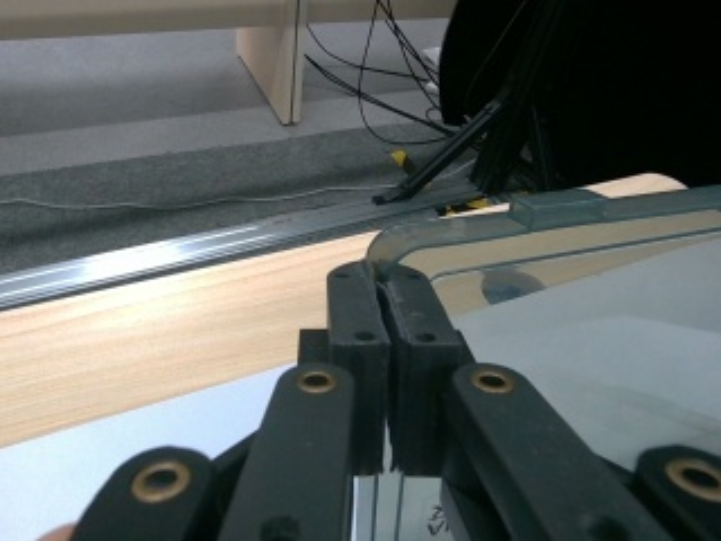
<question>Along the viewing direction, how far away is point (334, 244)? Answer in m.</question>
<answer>About 0.356 m.</answer>
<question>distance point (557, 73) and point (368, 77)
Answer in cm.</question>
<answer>About 93.9 cm.</answer>
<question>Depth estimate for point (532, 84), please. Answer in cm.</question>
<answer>About 123.9 cm.</answer>
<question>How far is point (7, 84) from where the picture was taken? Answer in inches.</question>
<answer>About 62.6 in.</answer>
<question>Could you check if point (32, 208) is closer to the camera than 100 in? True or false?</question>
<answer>True.</answer>
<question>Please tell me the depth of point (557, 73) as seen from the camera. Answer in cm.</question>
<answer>About 121.9 cm.</answer>
